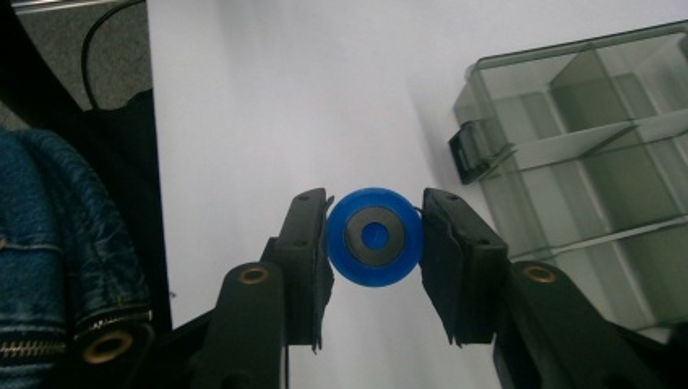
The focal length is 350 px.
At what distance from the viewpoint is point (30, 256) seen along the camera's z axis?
17.2 cm

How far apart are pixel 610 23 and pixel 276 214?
255mm

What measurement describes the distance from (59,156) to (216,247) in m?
0.180

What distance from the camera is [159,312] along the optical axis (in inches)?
8.91

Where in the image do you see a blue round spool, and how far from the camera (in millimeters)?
(374, 237), 88 millimeters

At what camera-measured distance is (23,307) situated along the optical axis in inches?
6.08

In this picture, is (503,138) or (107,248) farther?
(107,248)

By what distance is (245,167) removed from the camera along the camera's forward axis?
19.7cm

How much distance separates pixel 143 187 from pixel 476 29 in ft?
0.851

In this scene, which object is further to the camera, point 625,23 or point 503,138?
point 625,23

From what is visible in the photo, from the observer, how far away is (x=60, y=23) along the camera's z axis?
101.9 cm

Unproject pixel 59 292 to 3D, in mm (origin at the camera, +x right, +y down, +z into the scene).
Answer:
(-141, 49, 173)

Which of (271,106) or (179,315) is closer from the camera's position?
(179,315)

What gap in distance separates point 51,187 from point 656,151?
38.8 centimetres

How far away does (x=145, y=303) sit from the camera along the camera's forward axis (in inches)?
8.80

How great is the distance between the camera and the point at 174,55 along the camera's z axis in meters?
0.217

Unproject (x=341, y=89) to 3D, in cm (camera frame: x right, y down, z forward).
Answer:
(-0.1, -6.3, 21.4)

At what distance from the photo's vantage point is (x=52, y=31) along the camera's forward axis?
3.318ft
